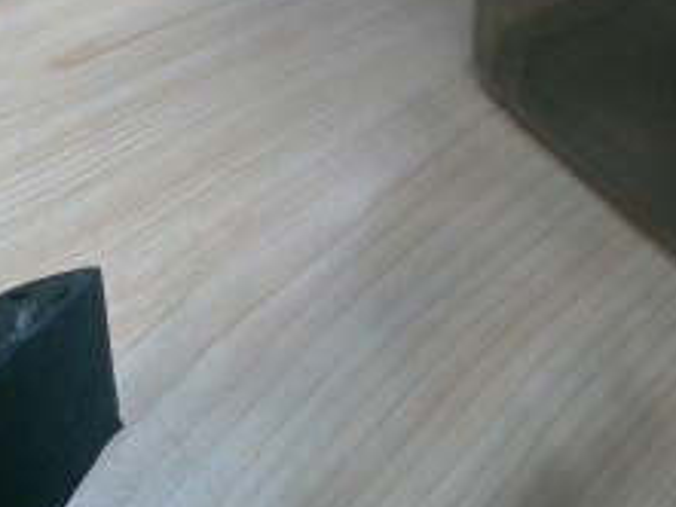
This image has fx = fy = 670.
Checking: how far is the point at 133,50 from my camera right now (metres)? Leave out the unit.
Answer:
0.206
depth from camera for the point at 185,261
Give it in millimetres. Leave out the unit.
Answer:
162
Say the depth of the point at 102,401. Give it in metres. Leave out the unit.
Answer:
0.089
